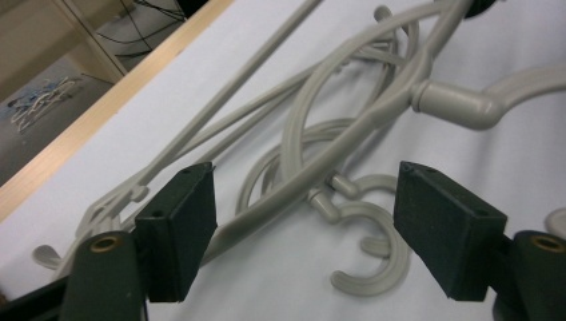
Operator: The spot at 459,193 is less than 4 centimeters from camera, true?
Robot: No
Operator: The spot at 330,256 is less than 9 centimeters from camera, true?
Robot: No
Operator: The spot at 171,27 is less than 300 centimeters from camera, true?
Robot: Yes
